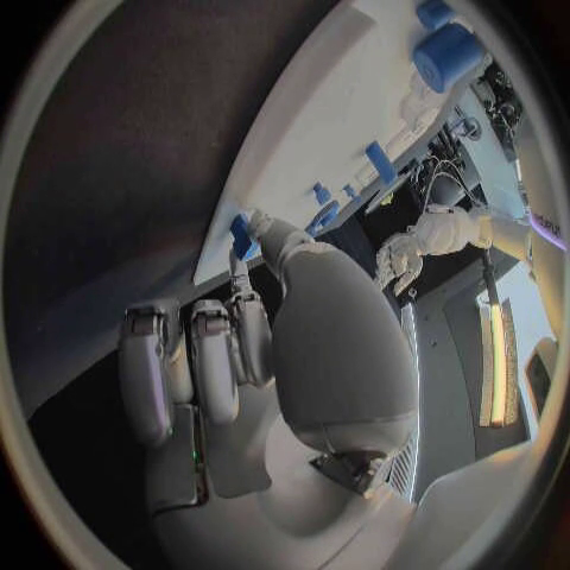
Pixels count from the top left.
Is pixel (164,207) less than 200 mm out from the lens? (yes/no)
yes
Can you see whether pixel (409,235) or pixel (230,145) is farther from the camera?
pixel (409,235)
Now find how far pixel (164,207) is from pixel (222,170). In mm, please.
approximately 38 mm
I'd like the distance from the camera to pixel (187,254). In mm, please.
approximately 127 mm
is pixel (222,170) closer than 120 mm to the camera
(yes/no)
yes
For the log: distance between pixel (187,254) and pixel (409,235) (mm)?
approximately 456 mm
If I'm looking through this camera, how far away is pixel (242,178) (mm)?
approximately 91 mm
